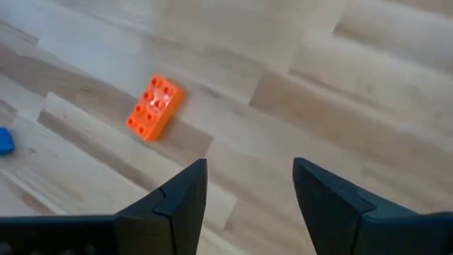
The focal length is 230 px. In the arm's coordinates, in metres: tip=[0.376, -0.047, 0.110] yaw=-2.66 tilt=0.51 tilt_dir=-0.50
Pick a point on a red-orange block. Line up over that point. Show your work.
Red-orange block: at (153, 107)
Spot straight below the gripper: (278, 154)
Gap right in the image ≈ -0.119 m
Gap up in the image ≈ 0.046 m
Image right, in the arm's axes = (cos(yaw), sin(yaw)) = (cos(-2.66), sin(-2.66)) = (-0.886, -0.463)
Image up, in the arm's axes = (-sin(yaw), cos(yaw)) = (0.463, -0.886)
Move = gap right * image right + gap up * image up = -0.119 * (-0.886, -0.463) + 0.046 * (0.463, -0.886) = (0.127, 0.014) m
Goal = tip + move = (0.376, -0.047) + (0.127, 0.014) = (0.503, -0.033) m
Distance to move = sqrt(0.127^2 + 0.014^2) = 0.128 m
Lined up before the move (within 0.02 m)? 0.128 >= 0.02, so no
